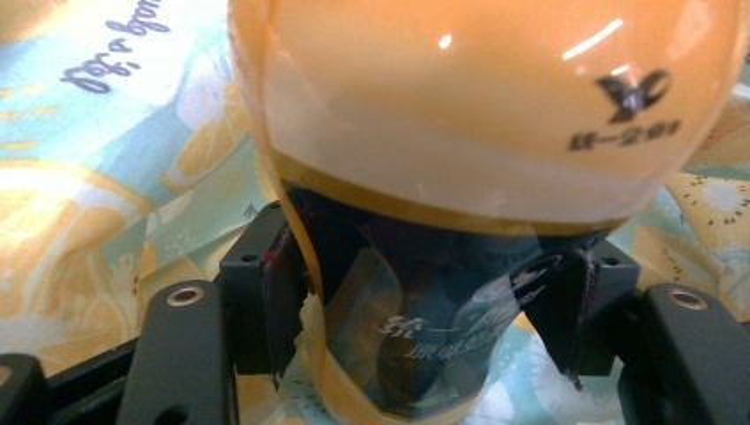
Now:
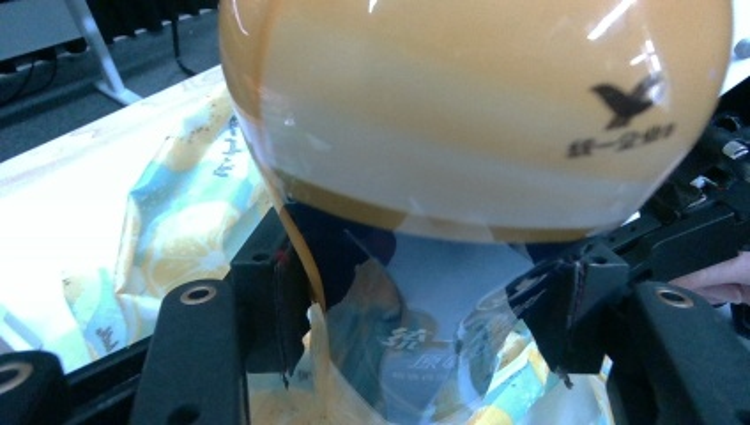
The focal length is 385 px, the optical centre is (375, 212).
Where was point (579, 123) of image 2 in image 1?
moved
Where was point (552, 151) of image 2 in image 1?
moved
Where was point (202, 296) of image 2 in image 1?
on the gripper
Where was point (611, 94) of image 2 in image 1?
moved
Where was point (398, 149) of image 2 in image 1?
moved
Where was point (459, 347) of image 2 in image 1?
moved
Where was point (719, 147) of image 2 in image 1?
out of view
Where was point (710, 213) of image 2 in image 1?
out of view
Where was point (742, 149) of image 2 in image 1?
out of view
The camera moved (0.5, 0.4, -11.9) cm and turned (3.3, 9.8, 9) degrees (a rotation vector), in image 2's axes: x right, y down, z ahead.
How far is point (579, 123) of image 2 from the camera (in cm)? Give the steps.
Match in image 1: it moved, so can't triangulate
Depth by eye ≈ 4.8 cm
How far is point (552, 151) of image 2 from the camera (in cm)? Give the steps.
Match in image 1: it moved, so can't triangulate
Depth by eye ≈ 5.0 cm
